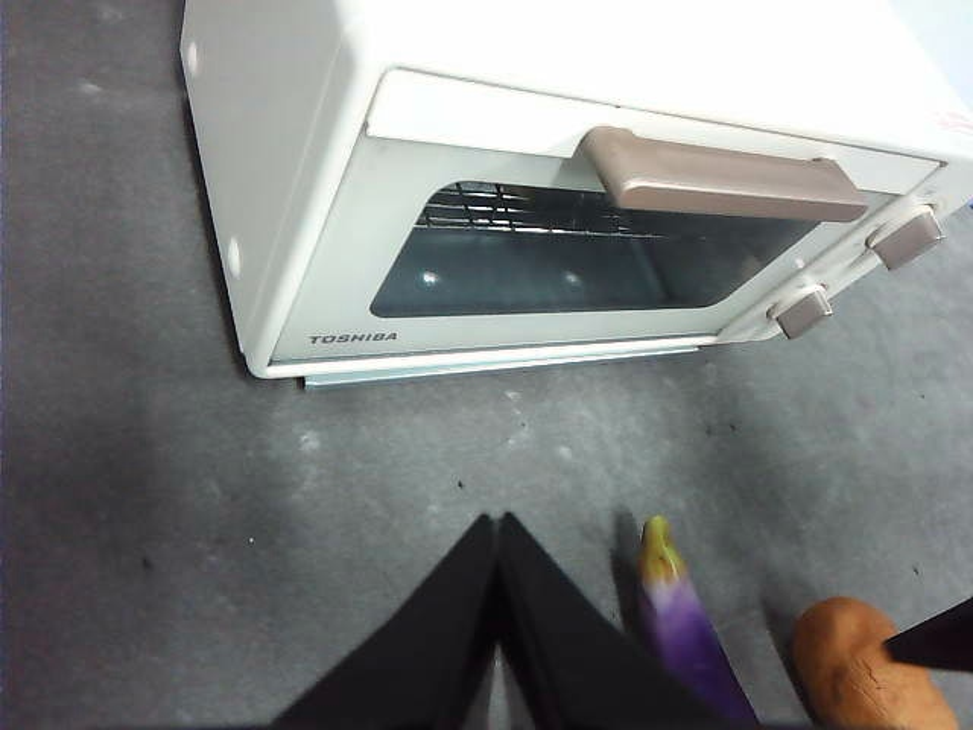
Q: How far must the end effector travel sideways and vertically to aim directly at the oven near 531,181? Measure in inches. Format: JSON Use signs: + is left and up.
A: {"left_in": -0.4, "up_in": 1.8}
Q: How far ahead of the fingertips is the oven near 531,181, measured along the gripper's pointing direction? Measure in inches. Format: JSON
A: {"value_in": 5.9}
